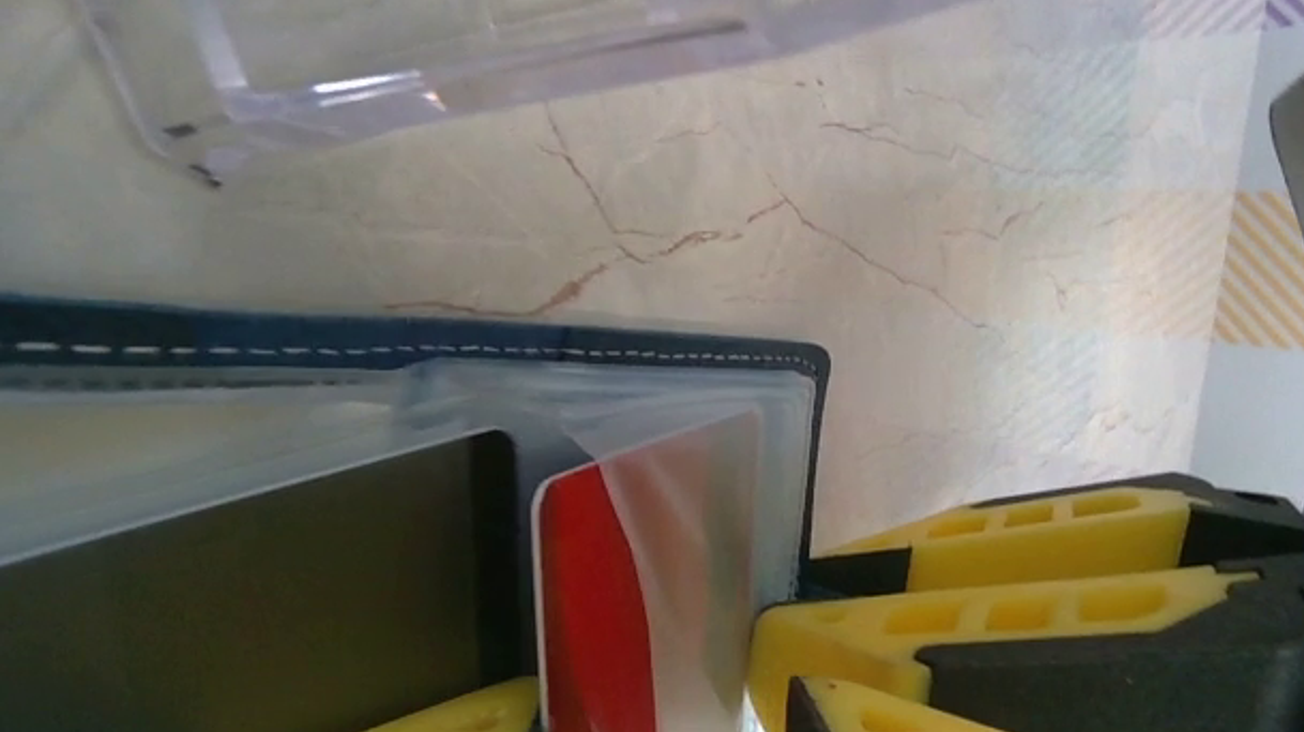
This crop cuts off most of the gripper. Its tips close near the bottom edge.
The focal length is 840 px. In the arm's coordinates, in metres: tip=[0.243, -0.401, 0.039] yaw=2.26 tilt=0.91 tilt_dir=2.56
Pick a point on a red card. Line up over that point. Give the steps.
Red card: pixel (622, 671)
Going straight down, the gripper lands at: (617, 694)
Gap right in the picture ≈ 0.003 m
Gap up in the picture ≈ 0.002 m
Picture right, in the arm's axes = (cos(yaw), sin(yaw)) = (cos(2.26), sin(2.26)) = (-0.636, 0.772)
Picture up, in the arm's axes = (-sin(yaw), cos(yaw)) = (-0.772, -0.636)
Move = gap right · picture right + gap up · picture up = 0.003 · (-0.636, 0.772) + 0.002 · (-0.772, -0.636) = (-0.003, 0.001) m
Goal = tip + move = (0.243, -0.401) + (-0.003, 0.001) = (0.240, -0.400) m
Length of the move = √((-0.003)² + 0.001²) = 0.003 m
Lined up to begin with (within 0.02 m)? 0.003 < 0.02, so yes
